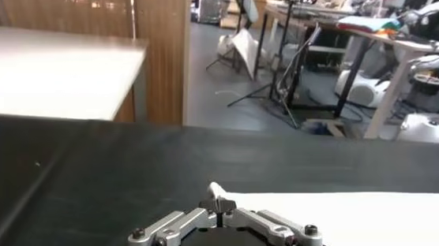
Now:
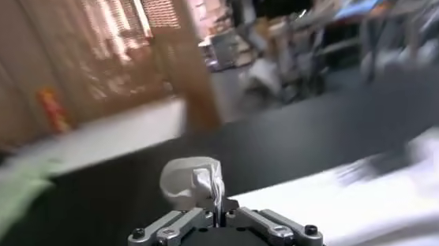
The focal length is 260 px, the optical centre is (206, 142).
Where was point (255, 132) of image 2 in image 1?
[225, 166]
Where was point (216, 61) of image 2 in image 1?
[199, 11]
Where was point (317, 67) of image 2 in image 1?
[299, 63]
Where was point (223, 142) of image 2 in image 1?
[172, 165]
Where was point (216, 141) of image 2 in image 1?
[164, 158]
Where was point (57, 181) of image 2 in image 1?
out of view
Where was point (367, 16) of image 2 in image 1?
[369, 35]
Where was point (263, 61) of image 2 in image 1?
[248, 34]
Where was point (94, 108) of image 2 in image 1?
[22, 12]
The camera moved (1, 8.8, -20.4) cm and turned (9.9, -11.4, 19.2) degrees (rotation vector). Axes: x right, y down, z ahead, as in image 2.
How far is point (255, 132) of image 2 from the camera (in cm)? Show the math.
Same point in image 1: (225, 166)
Lens distortion: small
Without the rotation = (225, 166) rotated by (-9.9, 11.4, -19.2) degrees = (294, 196)
Shift in y = 196 - 132 = 64 px
Pixels from centre = 196 - 142 = 54 px
Depth = (focal length * move down - pixels from centre * move ahead) / shift = (260 * 8.8 - 54 * (-20.4)) / 64 = (2288 - (-1101.6)) / 64 = 3389.6 / 64 = 53.0 cm
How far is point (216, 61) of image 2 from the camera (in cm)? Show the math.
Same point in image 1: (199, 11)
Lens distortion: small
Without the rotation = (199, 11) rotated by (-9.9, 11.4, -19.2) degrees = (216, 63)
Shift in y = 63 - 61 = 2 px, too small to triangulate
Depth by eye ≈ 640.3 cm
